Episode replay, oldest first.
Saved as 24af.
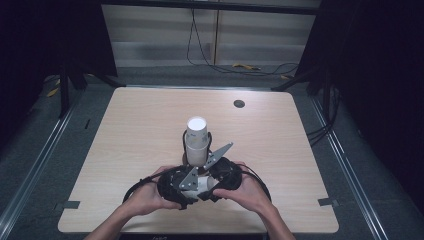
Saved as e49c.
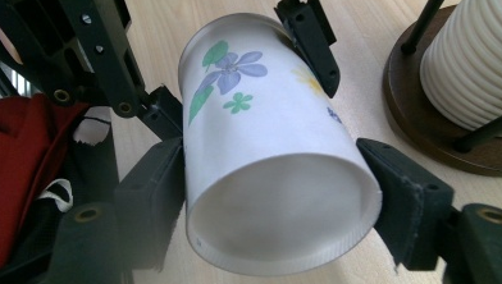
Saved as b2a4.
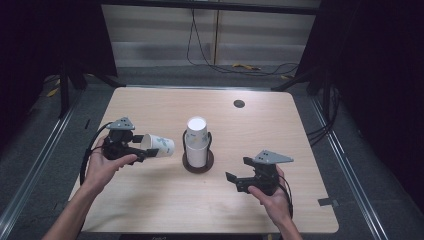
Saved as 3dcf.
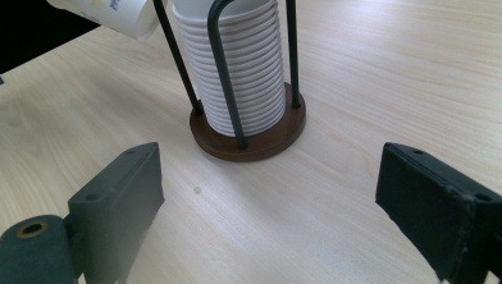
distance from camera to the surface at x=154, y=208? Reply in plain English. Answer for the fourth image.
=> The image puts the surface at x=154, y=208 at a depth of 3.6 inches.
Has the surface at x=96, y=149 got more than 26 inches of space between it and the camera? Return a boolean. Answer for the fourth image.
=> false
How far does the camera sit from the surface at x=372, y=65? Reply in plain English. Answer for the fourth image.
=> Along the camera's viewing axis, the surface at x=372, y=65 is 11.5 inches out.
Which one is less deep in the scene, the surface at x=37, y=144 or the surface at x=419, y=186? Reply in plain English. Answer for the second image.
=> Between the surface at x=37, y=144 and the surface at x=419, y=186, the lens is nearest to the surface at x=419, y=186.
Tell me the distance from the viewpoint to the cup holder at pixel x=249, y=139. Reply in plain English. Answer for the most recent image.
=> Measured from the camera, the cup holder at pixel x=249, y=139 is 9.0 inches away.
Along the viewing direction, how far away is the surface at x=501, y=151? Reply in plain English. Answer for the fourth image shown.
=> Seen from the camera, the surface at x=501, y=151 lies at a depth of 8.1 inches.
